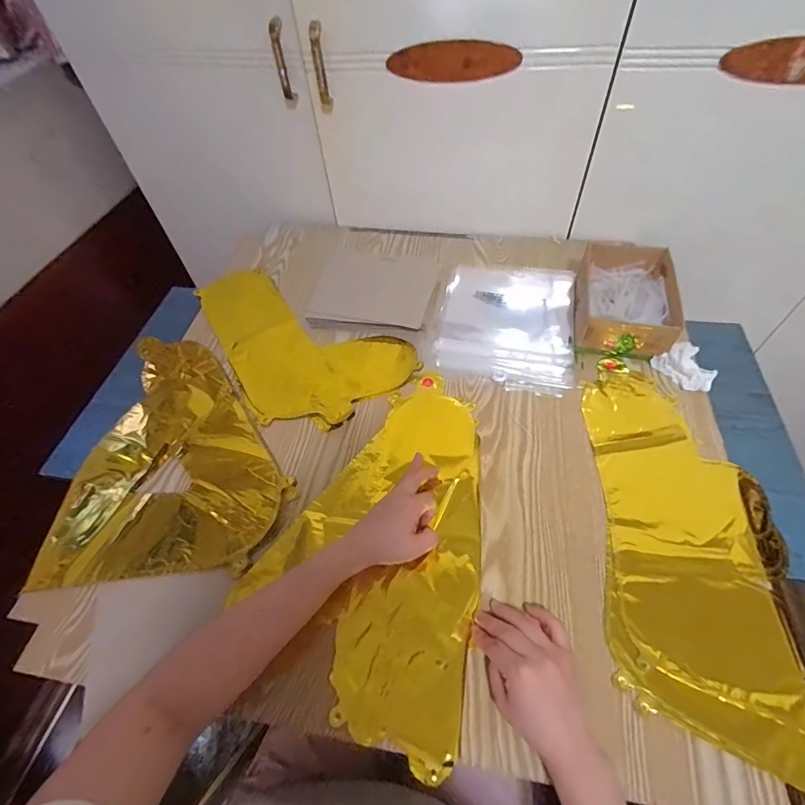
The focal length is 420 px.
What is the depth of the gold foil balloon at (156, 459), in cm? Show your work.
Edges: (194, 342), (74, 587)
Real size ~ 36.5 cm
Size in pixels = sqrt((194 - 74)**2 + (587 - 342)**2) = 273 px
Distance = focal length * real size / size in pixels = 420 * 36.5 / 273 = 56.2 cm
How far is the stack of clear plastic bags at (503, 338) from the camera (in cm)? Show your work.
Edges: (431, 349), (574, 349)
Real size ~ 23.1 cm
Size in pixels = 574 - 431 = 143 px
Distance = focal length * real size / size in pixels = 420 * 23.1 / 143 = 67.8 cm
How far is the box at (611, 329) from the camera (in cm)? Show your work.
Edges: (636, 245), (636, 357)
Real size ~ 17.0 cm
Size in pixels = 357 - 245 = 112 px
Distance = focal length * real size / size in pixels = 420 * 17.0 / 112 = 63.8 cm
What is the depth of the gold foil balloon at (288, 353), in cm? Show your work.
Edges: (198, 290), (399, 388)
Real size ~ 35.7 cm
Size in pixels = sqrt((399 - 198)**2 + (388 - 290)**2) = 224 px
Distance = focal length * real size / size in pixels = 420 * 35.7 / 224 = 66.9 cm
